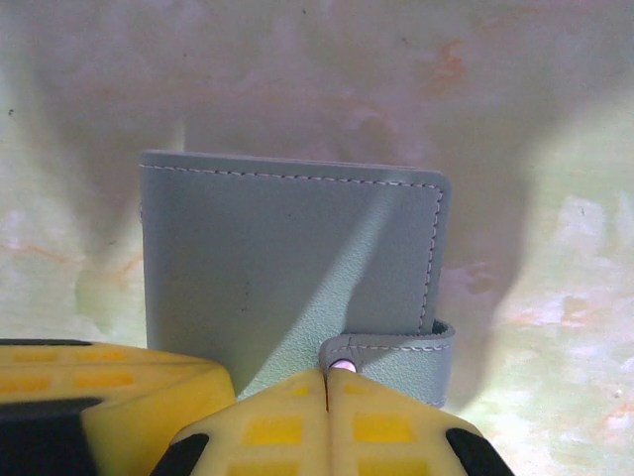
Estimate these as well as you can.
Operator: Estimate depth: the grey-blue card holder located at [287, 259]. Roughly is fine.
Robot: Depth: 0.09 meters.
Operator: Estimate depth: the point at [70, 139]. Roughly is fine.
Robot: Depth: 0.11 meters.
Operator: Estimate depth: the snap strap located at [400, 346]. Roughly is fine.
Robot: Depth: 0.10 meters.
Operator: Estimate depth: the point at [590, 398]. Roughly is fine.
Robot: Depth: 0.12 meters.
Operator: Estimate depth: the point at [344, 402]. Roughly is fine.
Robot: Depth: 0.07 meters.
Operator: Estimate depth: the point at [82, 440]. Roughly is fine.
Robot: Depth: 0.06 meters.
